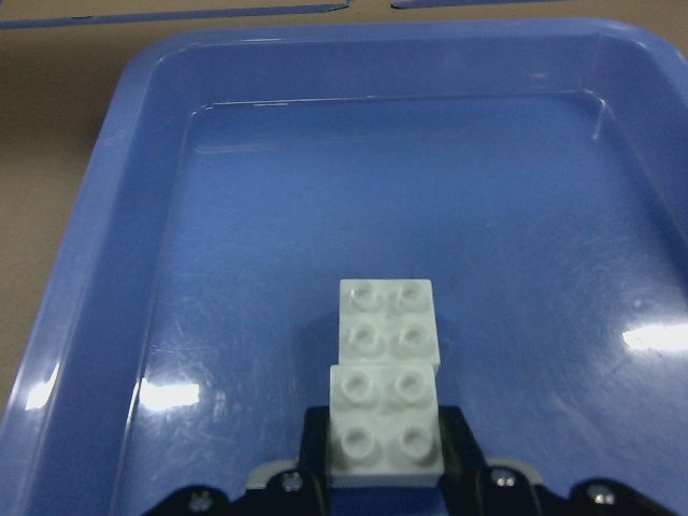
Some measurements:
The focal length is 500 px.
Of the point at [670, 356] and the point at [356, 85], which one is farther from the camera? Checking the point at [356, 85] against the point at [670, 356], the farther from the camera turns out to be the point at [356, 85].
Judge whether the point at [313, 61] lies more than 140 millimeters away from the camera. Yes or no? yes
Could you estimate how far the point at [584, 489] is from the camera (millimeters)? The point at [584, 489] appears at a camera distance of 107 millimeters.
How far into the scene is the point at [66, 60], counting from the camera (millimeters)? In this image, the depth of the point at [66, 60] is roughly 292 millimeters.
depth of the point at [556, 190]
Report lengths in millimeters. From the lens, the point at [556, 190] is about 228 millimeters away.
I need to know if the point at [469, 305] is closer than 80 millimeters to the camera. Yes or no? no
